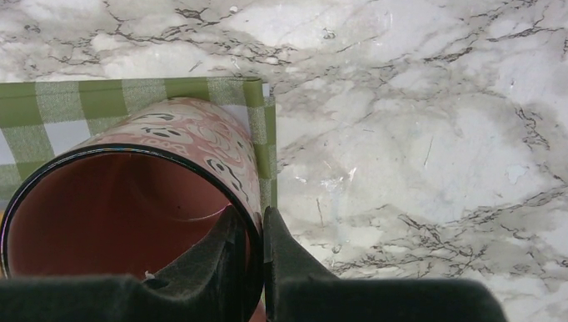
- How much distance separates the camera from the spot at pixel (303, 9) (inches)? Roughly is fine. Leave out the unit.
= 8
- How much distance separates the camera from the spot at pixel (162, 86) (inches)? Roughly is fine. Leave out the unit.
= 8
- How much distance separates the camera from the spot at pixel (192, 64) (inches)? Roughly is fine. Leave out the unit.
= 8
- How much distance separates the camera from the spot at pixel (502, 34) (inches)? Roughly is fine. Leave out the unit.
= 9
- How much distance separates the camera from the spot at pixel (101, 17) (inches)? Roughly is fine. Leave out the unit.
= 8
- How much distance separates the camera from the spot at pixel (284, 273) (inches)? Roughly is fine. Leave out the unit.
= 3
